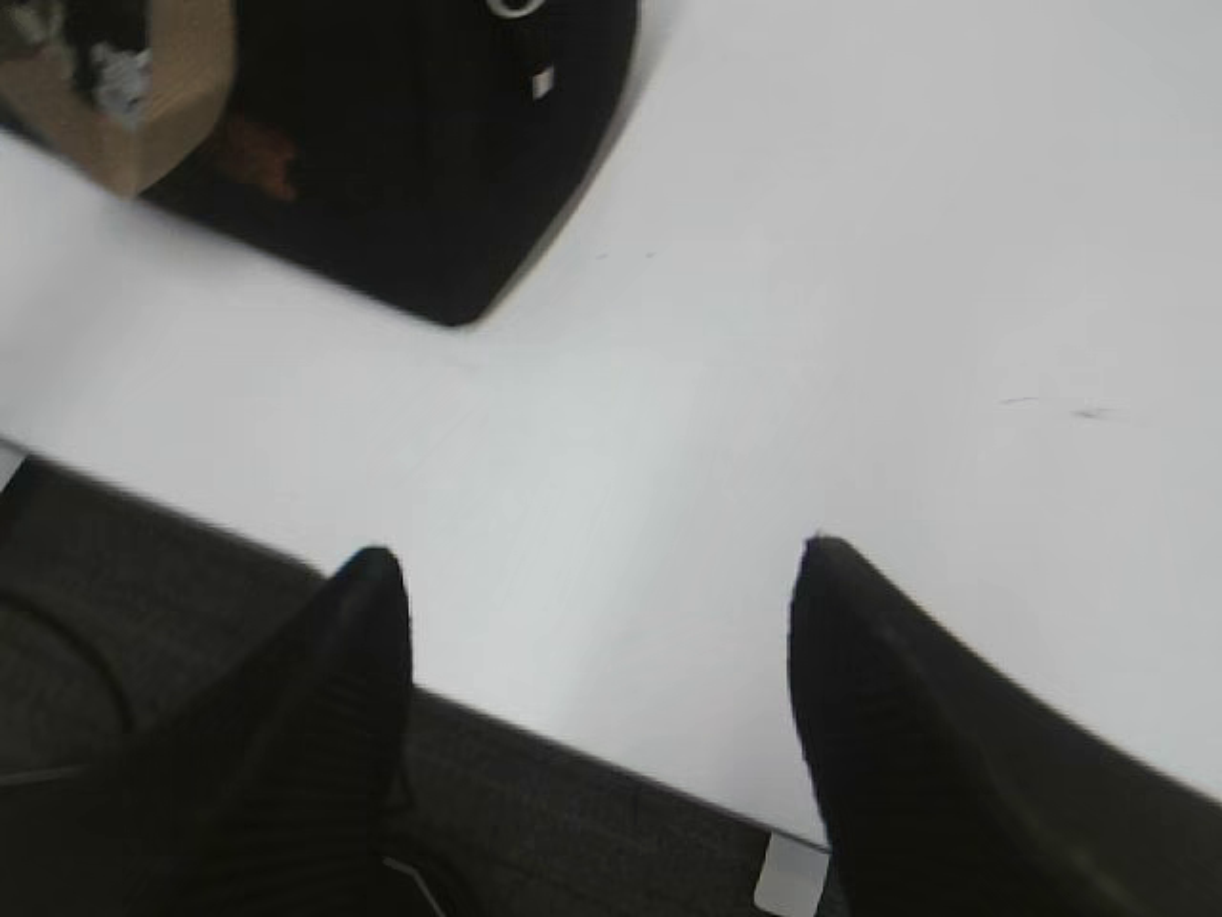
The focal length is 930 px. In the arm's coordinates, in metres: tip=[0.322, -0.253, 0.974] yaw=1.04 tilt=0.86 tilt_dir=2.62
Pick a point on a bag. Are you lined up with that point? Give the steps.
Bag: at (422, 155)
Spot straight below the gripper: (600, 767)
Error right in the image ≈ -0.058 m
Error up in the image ≈ 0.185 m
Image right, in the arm's axes = (cos(yaw), sin(yaw)) = (cos(1.04), sin(1.04)) = (0.506, 0.862)
Image up, in the arm's axes = (-sin(yaw), cos(yaw)) = (-0.862, 0.506)
Move = error right × image right + error up × image up = -0.058 × (0.506, 0.862) + 0.185 × (-0.862, 0.506) = (-0.189, 0.044) m
New position = tip + move = (0.322, -0.253) + (-0.189, 0.044) = (0.133, -0.209) m
Distance to move = √((-0.189)² + 0.044²) = 0.194 m
Lined up (within 0.02 m)? 0.194 ≥ 0.02, so no
